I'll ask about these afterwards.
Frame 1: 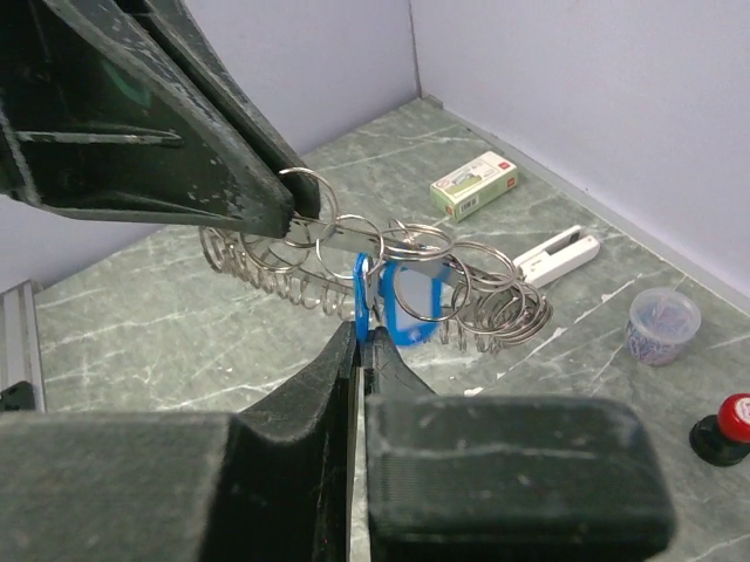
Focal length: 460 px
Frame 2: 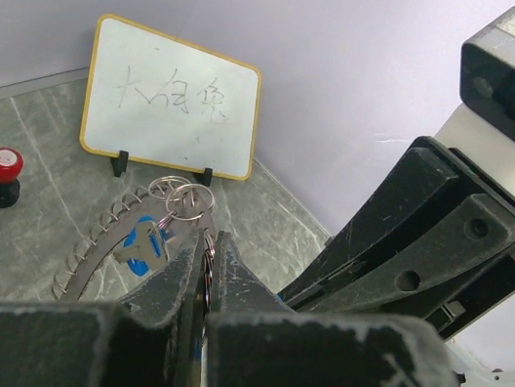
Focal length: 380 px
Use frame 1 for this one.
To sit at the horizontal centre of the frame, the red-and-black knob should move left.
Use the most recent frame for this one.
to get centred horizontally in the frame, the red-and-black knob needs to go right.
